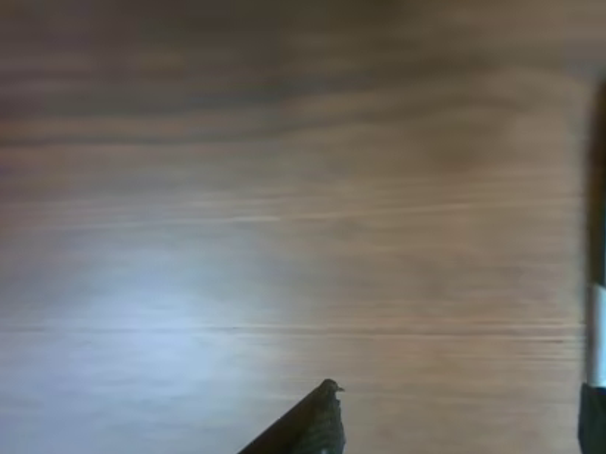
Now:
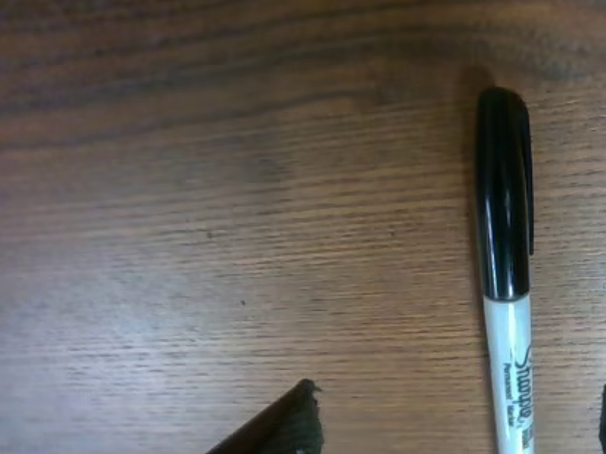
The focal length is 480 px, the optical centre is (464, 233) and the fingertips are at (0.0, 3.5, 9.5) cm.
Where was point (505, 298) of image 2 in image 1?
out of view
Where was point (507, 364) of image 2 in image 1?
out of view
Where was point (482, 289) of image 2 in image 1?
[597, 280]
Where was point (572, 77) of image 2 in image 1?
out of view
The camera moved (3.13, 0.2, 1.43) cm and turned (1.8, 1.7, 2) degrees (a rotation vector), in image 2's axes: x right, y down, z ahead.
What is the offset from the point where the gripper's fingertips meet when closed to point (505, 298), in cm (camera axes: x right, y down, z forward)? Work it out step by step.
Same point in image 1: out of view, so can't triangulate
Depth by eye ≈ 11.9 cm
Right of the camera = (x − centre x) × depth / focal length = (505 − 464) × 11.9 / 480 = 1.0 cm
Down from the camera = (y − centre y) × depth / focal length = (298 − 233) × 11.9 / 480 = 1.6 cm
From the fingertips = (right, down, depth) − fingertips = (1.0, 1.6, 11.9) − (0.0, 3.5, 9.5) = (1.0, -1.9, 2.4) cm
Between the fingers? no
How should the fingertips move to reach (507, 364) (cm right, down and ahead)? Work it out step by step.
Same point in image 1: out of view, so can't triangulate
Depth by eye ≈ 13.1 cm
Right of the camera = (x − centre x) × depth / focal length = (507 − 464) × 13.1 / 480 = 1.2 cm
Down from the camera = (y − centre y) × depth / focal length = (364 − 233) × 13.1 / 480 = 3.6 cm
From the fingertips = (right, down, depth) − fingertips = (1.2, 3.6, 13.1) − (0.0, 3.5, 9.5) = (1.2, 0.1, 3.6) cm
Between the fingers? no
